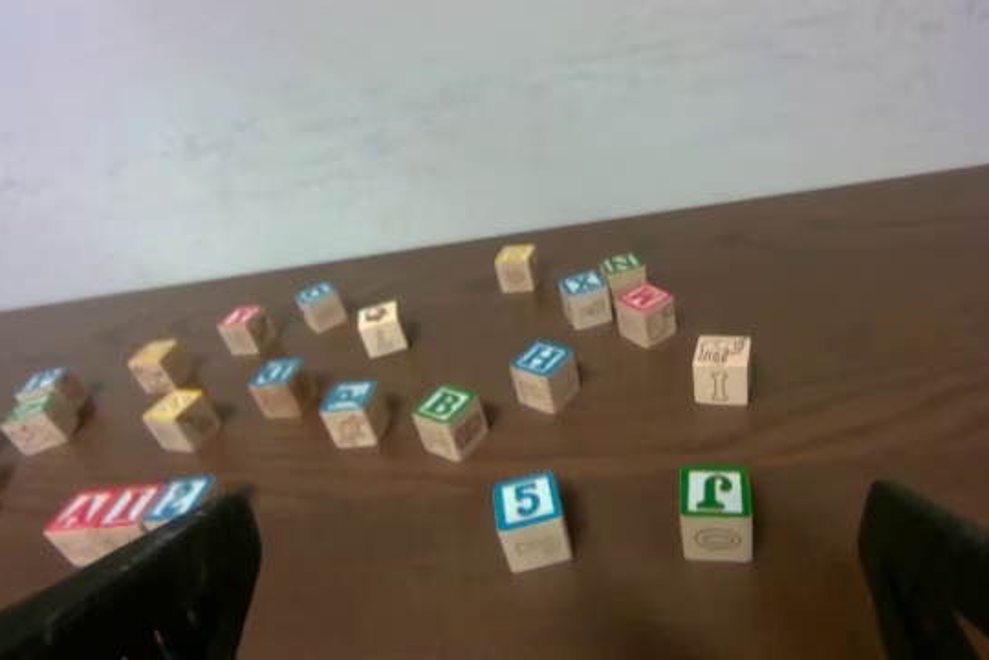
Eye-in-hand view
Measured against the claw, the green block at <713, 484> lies right.
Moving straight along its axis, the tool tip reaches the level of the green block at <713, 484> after 0.140 meters.
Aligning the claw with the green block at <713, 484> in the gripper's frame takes 0.073 meters right and 0.102 meters down.
